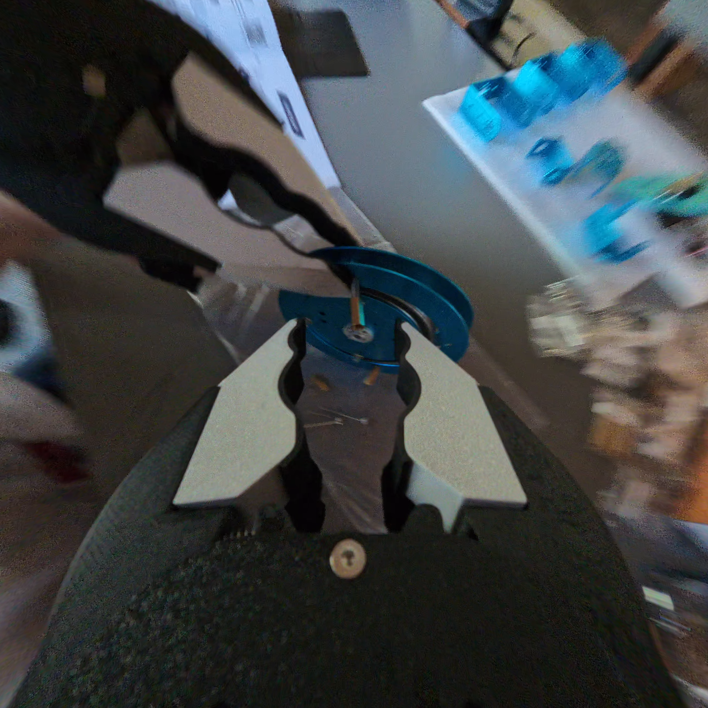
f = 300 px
Can you tell how far the point at (452, 235) is from the camera?
1. 2.475 m
2. 1.228 m
3. 0.610 m
4. 0.303 m

4

Next, the distance between the disc assembly at (421, 302) and the standoff at (358, 306).
1. 0.016 m
2. 0.034 m

2

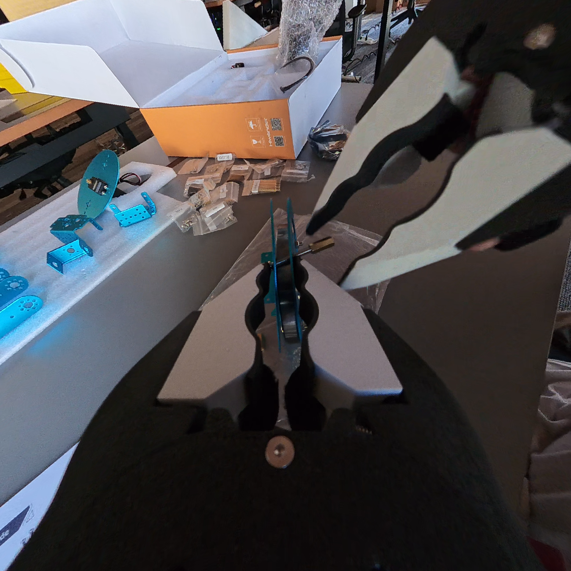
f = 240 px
Can you tell how far the brass standoff at (321, 244) is from the camera?
1. 0.102 m
2. 0.146 m

2

Next, the distance between the point at (233, 202) and the orange box at (222, 129).
1. 0.269 m
2. 0.502 m
3. 0.145 m
4. 0.934 m

3

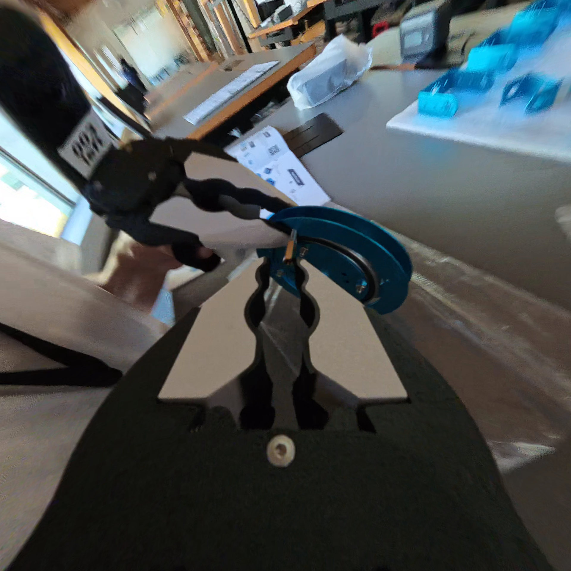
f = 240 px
Can you tell how far the blue discs at (355, 247) is from the camera?
1. 0.098 m
2. 0.146 m

2

Next, the distance between the standoff at (290, 247) and the blue discs at (355, 247).
1. 0.011 m
2. 0.040 m
3. 0.021 m

2

